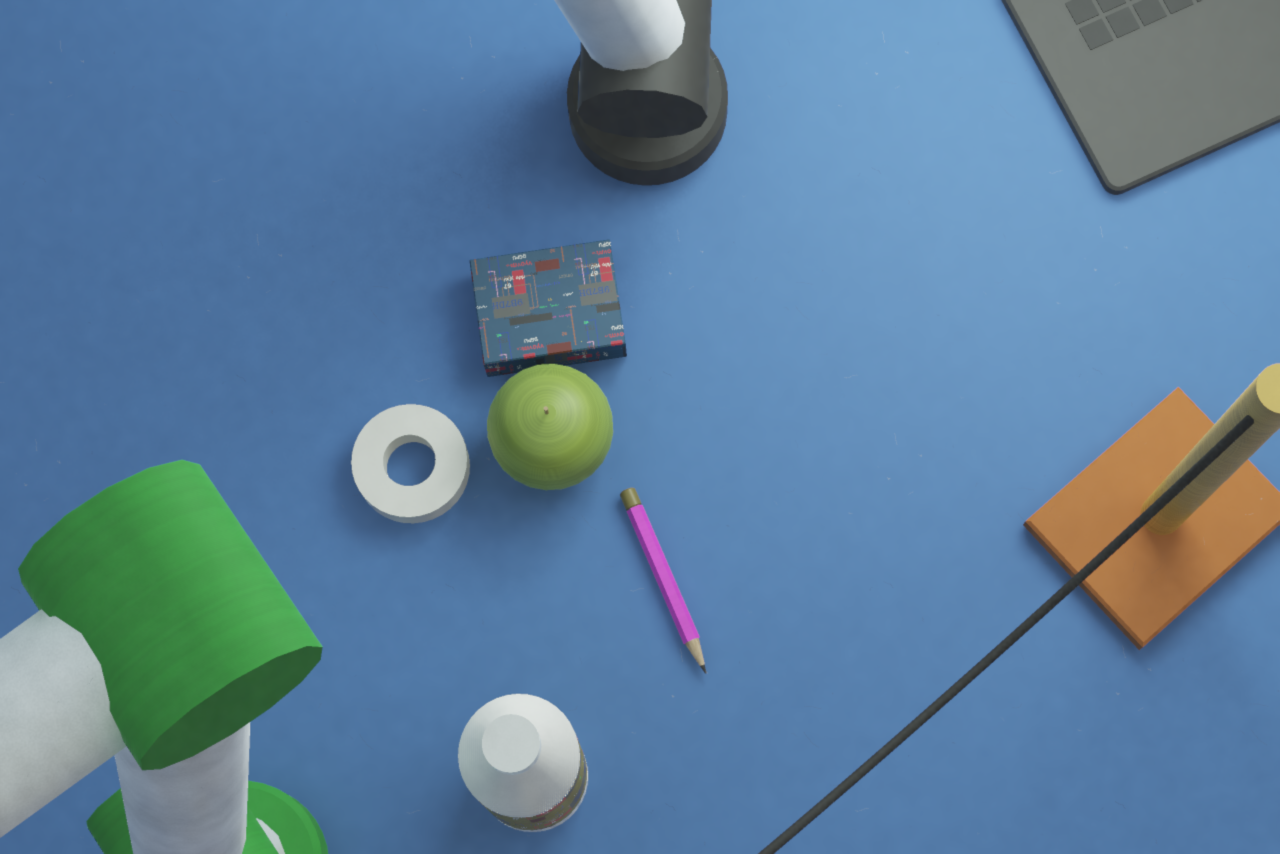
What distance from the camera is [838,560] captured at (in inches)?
55.16

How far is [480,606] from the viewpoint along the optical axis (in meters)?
1.399

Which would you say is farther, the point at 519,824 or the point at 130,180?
the point at 130,180

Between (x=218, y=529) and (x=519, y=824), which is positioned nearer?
(x=218, y=529)

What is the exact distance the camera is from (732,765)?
137.3 centimetres

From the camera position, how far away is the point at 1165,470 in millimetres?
1395

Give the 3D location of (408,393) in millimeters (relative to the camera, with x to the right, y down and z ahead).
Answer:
(-142, -21, 1432)

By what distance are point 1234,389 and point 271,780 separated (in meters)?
0.627

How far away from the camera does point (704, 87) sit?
1.357m

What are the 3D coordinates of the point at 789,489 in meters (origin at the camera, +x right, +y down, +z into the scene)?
(0.091, 0.038, 1.412)

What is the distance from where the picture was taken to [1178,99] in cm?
145.5

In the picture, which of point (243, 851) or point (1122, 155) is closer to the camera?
point (243, 851)

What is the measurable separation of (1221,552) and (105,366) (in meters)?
0.688

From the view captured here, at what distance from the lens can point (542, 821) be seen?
4.286 feet

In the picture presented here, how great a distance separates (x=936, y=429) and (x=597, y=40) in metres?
0.323

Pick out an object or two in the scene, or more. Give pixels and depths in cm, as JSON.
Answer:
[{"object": "pencil", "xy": [662, 573], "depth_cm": 139.2}]

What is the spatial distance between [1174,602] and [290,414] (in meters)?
0.545

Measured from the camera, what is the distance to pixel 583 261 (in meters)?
1.418
